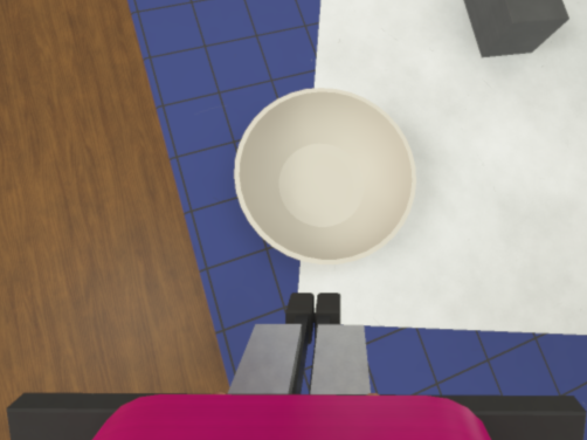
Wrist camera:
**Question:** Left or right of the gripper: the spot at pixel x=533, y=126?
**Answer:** right

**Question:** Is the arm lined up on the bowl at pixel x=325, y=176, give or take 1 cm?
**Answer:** No.

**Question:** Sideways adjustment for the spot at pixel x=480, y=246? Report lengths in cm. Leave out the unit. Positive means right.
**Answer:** 11.6

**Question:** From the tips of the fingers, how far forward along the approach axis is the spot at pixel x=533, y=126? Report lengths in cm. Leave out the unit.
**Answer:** 20.1

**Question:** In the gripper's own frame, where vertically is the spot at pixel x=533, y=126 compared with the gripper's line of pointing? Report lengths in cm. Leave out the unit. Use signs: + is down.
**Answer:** -6.2

